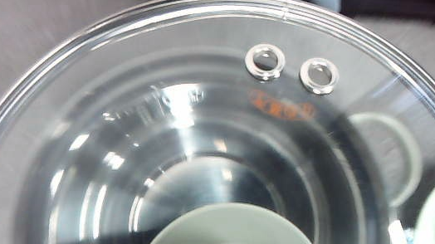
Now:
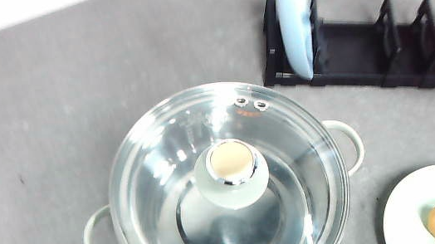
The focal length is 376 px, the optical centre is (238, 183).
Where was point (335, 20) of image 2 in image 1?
out of view
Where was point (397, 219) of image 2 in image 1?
[427, 226]
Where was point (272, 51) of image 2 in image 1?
out of view
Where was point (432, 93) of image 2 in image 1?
out of view
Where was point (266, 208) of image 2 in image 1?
hidden
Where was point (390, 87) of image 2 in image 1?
out of view
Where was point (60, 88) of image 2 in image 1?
out of view
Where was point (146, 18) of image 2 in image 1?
out of view
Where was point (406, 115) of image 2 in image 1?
out of view
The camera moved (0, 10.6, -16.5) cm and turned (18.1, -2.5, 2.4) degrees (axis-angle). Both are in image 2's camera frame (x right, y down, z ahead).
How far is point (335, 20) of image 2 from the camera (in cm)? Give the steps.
Match in image 1: out of view, so can't triangulate
Depth ≈ 66.4 cm
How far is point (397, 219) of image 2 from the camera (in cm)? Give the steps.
Match in image 1: (427, 226)
Lens distortion: small
Corrected for the turn = (427, 226) rotated by (-18.1, 2.5, -2.4) degrees = (471, 348)
Shift in y = 348 - 219 = 129 px
Pixels from centre = 348 - 183 = 165 px
Depth = (focal length · move down - pixels from centre · move ahead) / shift = (376 · 10.6 - 165 · (-16.5)) / 129 = (3985.6 - (-2722.5)) / 129 = 6708.1 / 129 = 52.0 cm
